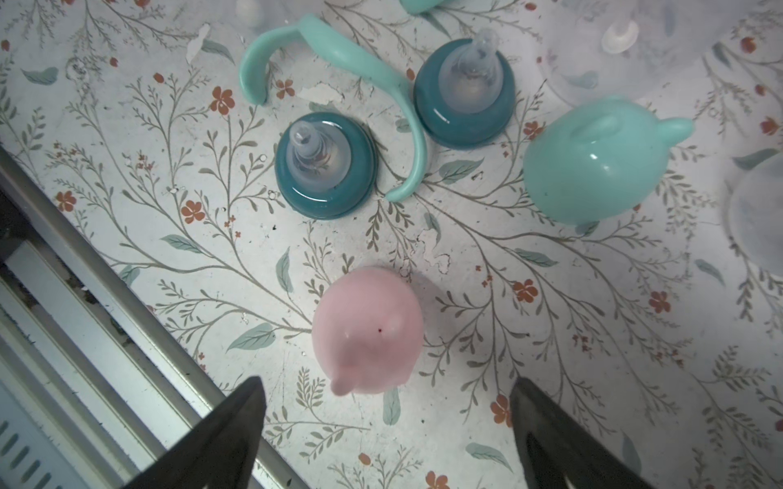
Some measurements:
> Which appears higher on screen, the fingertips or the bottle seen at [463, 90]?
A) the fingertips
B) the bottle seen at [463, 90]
B
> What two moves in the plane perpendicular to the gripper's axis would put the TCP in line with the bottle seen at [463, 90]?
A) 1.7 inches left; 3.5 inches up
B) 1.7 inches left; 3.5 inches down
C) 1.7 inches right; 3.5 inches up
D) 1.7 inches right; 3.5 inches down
C
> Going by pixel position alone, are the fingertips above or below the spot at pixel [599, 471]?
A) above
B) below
A
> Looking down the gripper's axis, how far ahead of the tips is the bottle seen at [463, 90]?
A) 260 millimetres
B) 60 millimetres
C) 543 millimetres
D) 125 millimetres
D
